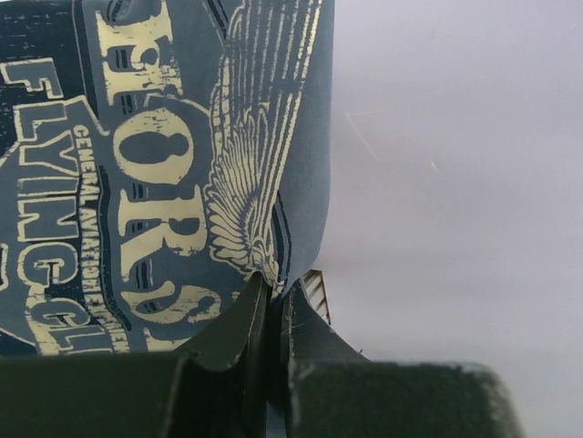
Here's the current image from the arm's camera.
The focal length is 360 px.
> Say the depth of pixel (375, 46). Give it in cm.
33.0 centimeters
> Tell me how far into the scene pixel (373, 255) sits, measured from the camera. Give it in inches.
17.5 inches
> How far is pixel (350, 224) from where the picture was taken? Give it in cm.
43.9 centimeters
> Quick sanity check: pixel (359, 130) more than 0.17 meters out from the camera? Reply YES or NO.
YES
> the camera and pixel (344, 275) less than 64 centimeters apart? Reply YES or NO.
YES
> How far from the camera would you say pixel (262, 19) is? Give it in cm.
12.5 centimeters
